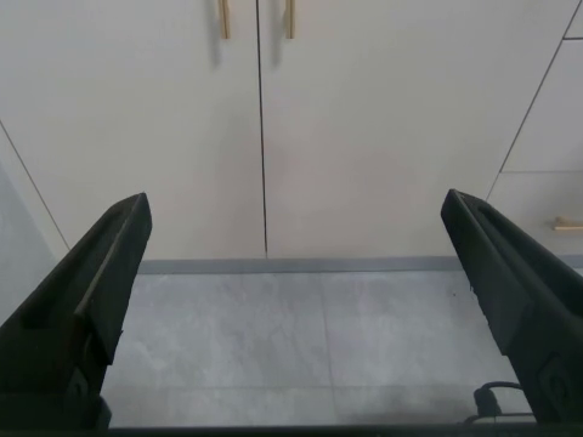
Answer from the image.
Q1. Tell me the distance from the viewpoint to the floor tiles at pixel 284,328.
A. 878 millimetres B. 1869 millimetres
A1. A. 878 millimetres

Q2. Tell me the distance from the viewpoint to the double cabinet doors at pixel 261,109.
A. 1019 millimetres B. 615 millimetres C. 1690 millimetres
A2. B. 615 millimetres

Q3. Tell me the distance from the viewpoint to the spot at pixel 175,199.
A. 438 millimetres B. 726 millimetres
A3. B. 726 millimetres

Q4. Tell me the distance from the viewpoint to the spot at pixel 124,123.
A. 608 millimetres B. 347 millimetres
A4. A. 608 millimetres

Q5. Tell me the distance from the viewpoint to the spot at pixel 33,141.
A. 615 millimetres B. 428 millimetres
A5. A. 615 millimetres

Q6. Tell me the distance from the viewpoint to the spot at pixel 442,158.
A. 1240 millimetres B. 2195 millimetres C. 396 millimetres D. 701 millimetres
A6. D. 701 millimetres

